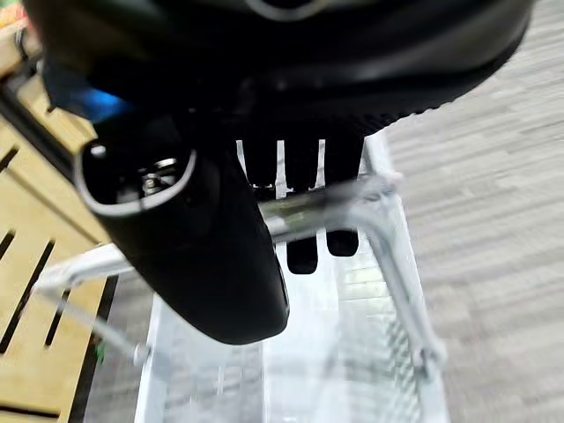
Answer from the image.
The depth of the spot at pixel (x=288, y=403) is 311 mm.
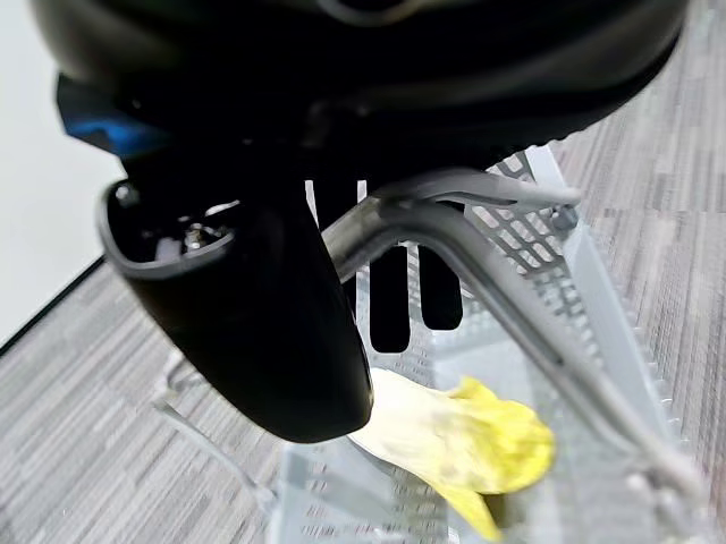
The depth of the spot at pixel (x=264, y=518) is 680 mm.
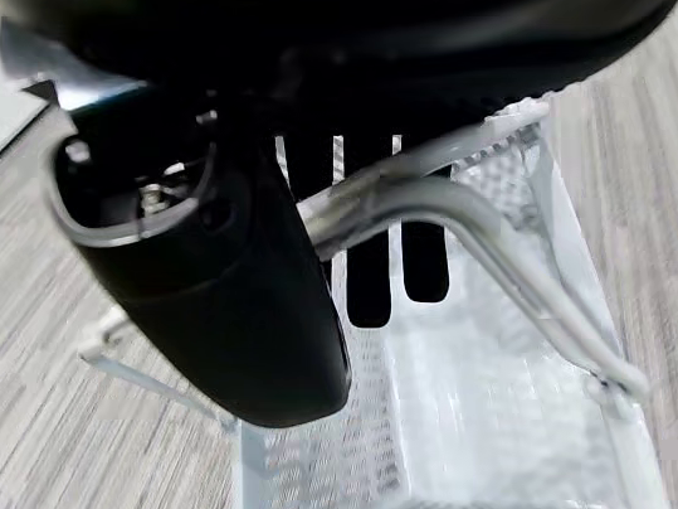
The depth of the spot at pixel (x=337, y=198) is 90 mm.
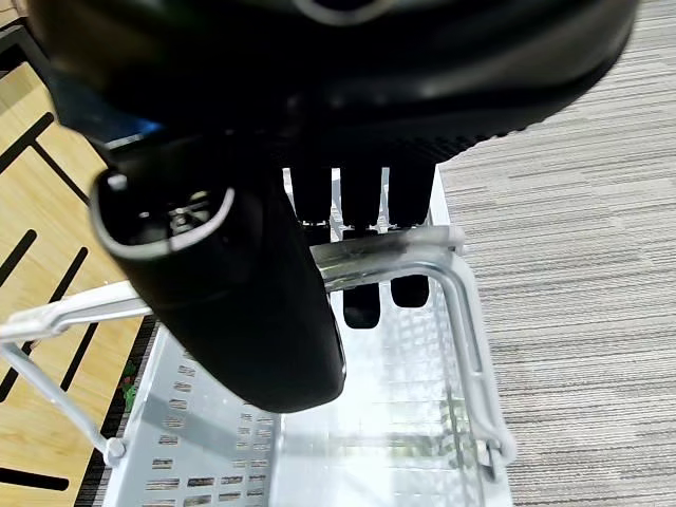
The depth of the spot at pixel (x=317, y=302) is 79 mm.
